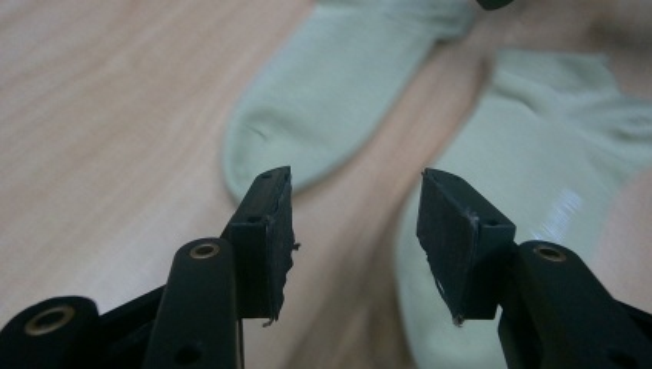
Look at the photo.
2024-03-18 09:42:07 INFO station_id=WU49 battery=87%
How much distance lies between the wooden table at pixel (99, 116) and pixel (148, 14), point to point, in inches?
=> Around 3.3 in.
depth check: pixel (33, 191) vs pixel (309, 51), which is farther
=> Pixel (309, 51) lies farther out.
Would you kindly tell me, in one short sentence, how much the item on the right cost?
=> I'm sorry, but the photo can't show what it cost.
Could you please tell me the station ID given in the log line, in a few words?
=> Station ID WU49
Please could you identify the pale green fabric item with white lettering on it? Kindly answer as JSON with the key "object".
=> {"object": "sock"}
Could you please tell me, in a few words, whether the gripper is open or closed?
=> The gripper is open.
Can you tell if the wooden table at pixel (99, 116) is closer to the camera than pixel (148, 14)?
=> yes
